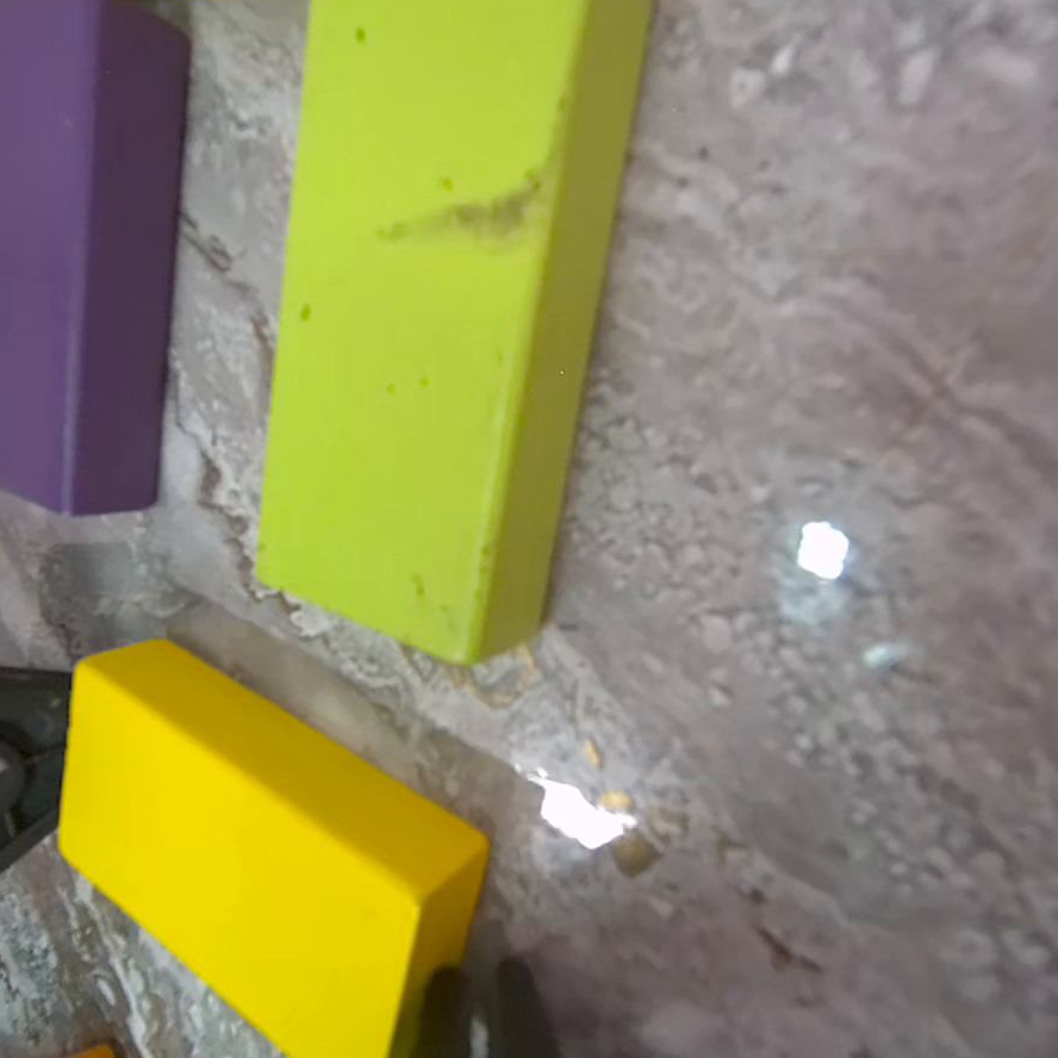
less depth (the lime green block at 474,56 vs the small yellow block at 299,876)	lime green block
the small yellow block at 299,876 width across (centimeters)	3.3
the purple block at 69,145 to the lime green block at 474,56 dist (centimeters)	5.8
